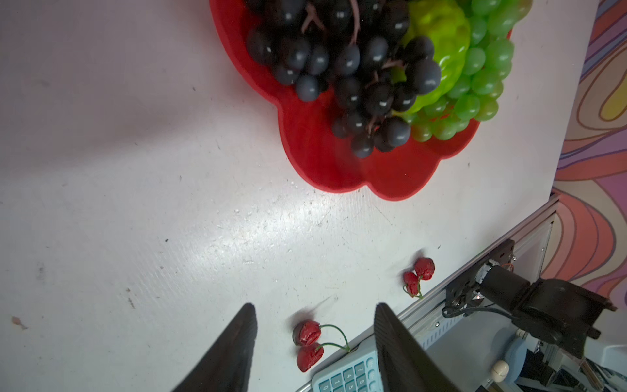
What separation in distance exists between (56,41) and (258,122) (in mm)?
110

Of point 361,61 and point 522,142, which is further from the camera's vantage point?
point 522,142

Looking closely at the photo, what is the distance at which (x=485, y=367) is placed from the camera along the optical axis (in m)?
0.622

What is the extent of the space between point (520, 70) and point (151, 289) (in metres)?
0.501

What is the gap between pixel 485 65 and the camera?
17.1 cm

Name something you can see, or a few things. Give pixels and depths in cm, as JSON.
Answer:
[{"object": "counter", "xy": [136, 204], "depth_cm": 15.1}]

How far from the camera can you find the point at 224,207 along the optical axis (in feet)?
0.585

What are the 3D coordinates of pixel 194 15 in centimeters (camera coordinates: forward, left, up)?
(13.7, 7.5, 10.4)

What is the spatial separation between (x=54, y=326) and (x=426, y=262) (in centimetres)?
37.1

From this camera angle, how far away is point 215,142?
0.162 meters

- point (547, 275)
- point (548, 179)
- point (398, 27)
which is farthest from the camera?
point (547, 275)

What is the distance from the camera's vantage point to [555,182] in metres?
0.527

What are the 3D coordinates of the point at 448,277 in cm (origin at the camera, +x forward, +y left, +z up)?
(38.5, -23.5, -13.9)

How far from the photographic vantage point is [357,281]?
27.8cm

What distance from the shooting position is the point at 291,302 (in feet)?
0.784

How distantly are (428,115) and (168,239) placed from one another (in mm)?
238

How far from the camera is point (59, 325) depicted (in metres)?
0.150

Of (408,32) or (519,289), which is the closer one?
(408,32)
